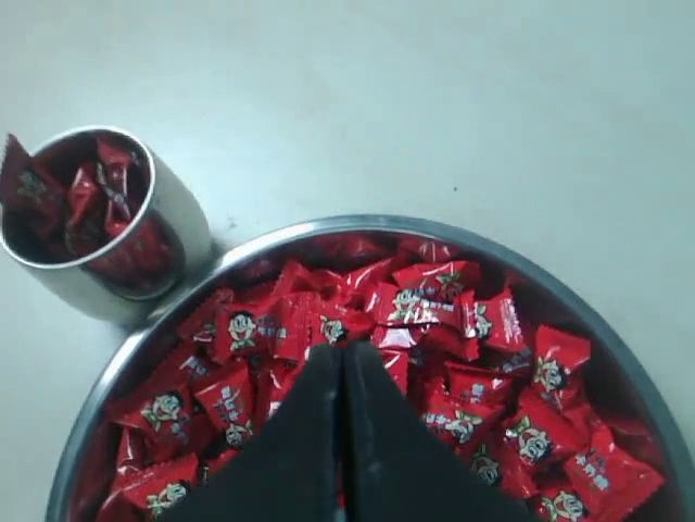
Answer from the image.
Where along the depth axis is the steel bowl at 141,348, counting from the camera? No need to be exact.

0.23 meters.

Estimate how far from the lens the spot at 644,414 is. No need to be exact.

0.19 meters.

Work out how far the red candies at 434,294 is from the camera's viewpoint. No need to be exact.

0.23 meters.

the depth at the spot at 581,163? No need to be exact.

0.28 meters.

